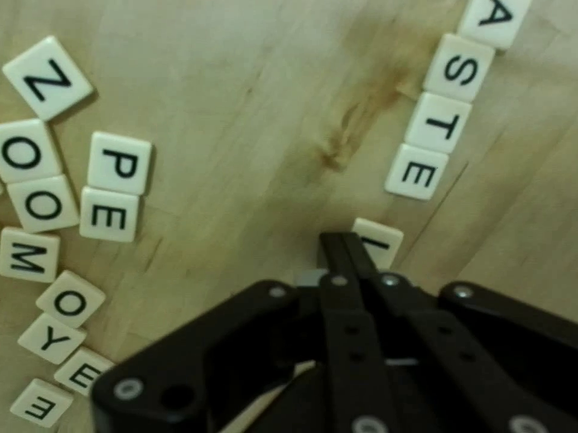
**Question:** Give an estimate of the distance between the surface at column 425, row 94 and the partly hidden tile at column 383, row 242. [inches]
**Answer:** About 2.3 inches

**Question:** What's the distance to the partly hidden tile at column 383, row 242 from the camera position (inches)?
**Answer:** About 7.1 inches

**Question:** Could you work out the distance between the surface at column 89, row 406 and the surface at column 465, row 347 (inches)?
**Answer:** About 2.9 inches

